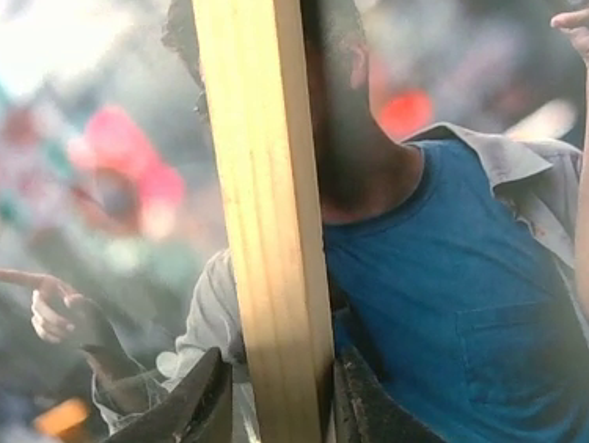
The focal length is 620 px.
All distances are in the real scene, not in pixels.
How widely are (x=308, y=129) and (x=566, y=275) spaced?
0.063m

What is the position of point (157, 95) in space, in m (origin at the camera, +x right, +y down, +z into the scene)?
(-0.030, -0.027, 0.139)

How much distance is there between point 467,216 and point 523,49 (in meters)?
0.034

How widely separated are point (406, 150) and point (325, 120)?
1.8 centimetres

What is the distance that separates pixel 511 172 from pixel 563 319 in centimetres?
3.5

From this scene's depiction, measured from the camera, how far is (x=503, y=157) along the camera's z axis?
125 mm

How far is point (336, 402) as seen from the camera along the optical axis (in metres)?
0.111

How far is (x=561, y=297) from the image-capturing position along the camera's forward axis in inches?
5.14

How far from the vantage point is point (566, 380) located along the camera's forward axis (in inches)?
5.33

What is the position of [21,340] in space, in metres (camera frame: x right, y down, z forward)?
(-0.075, 0.033, 0.170)

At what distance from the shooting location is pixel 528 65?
4.70 inches

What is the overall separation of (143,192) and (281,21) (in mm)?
55

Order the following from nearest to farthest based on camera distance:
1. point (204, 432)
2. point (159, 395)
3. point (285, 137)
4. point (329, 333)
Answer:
point (204, 432) < point (285, 137) < point (329, 333) < point (159, 395)

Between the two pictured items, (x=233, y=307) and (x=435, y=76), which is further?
(x=233, y=307)

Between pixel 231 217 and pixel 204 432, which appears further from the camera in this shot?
pixel 231 217

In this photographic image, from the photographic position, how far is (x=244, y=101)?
11.6 cm

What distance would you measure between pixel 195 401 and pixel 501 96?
8.2cm

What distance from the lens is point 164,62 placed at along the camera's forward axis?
0.137 meters

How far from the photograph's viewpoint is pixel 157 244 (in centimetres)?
15.0

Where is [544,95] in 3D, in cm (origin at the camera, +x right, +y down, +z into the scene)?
(4.9, -2.4, 12.0)

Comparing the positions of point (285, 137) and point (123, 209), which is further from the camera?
point (123, 209)

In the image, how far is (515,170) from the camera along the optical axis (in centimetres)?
12.5

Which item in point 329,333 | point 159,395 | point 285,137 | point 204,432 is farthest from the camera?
point 159,395
